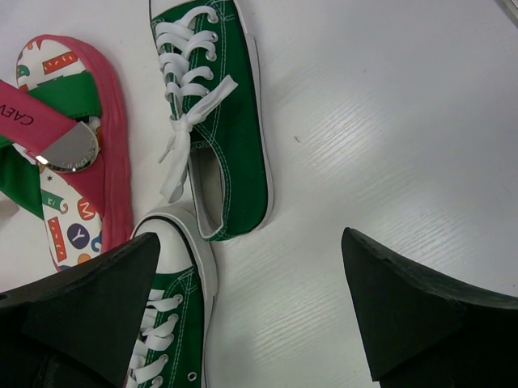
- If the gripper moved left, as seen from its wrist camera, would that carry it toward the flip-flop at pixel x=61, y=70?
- Yes
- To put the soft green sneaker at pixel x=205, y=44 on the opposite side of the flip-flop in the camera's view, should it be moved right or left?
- Left
